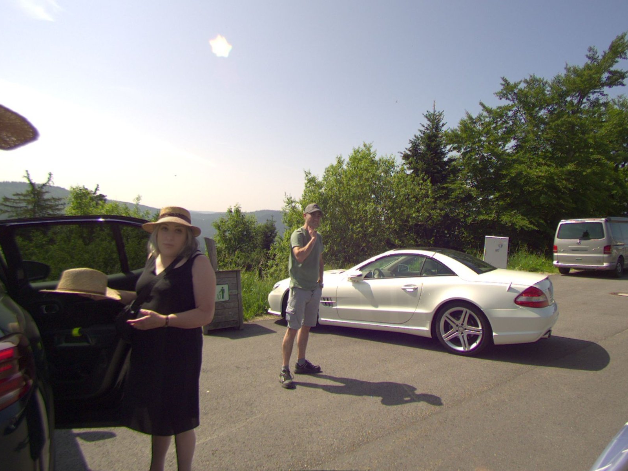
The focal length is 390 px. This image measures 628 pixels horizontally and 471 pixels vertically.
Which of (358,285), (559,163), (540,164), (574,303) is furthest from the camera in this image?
(540,164)

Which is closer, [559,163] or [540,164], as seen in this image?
[559,163]

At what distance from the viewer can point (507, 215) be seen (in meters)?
17.3

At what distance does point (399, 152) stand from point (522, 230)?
294 inches

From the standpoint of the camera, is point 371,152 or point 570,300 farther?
point 371,152

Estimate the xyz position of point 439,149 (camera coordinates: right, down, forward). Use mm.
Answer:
(6885, -4506, 21070)

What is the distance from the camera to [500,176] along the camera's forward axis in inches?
762

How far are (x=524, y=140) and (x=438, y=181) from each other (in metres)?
5.04

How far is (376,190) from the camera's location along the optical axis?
17.5 metres

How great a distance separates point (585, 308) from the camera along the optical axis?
760 cm

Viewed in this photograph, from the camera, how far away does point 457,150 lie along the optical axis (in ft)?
66.7

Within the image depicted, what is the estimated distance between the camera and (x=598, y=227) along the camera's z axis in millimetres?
12701

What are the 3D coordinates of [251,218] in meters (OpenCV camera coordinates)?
(-4.99, -1.29, 31.71)

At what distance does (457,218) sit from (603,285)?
31.3 feet

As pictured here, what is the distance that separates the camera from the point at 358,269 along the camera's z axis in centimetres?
574

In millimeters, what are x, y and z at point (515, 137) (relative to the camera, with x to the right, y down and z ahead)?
(9603, -4489, 18170)

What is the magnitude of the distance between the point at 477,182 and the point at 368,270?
57.7ft

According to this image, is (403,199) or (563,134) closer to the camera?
(403,199)

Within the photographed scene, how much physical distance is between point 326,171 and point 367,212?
577 centimetres

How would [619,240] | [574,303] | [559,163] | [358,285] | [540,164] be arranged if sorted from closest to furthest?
[358,285] → [574,303] → [619,240] → [559,163] → [540,164]

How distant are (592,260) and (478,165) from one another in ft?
29.5

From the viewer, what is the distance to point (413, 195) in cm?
1855

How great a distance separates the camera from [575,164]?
18.3m
